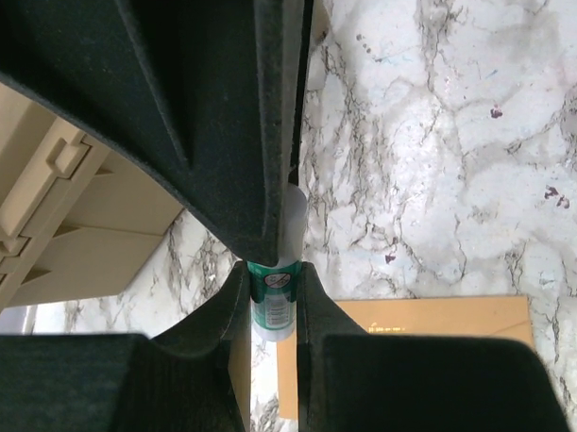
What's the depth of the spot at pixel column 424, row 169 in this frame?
0.331 metres.

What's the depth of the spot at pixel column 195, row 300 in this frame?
0.420 metres.

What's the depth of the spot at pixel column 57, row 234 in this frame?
0.317 metres.

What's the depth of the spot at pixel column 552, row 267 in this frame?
0.277 metres.

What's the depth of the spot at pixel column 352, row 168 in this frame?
0.361 metres.

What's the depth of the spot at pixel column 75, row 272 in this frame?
0.375 metres.

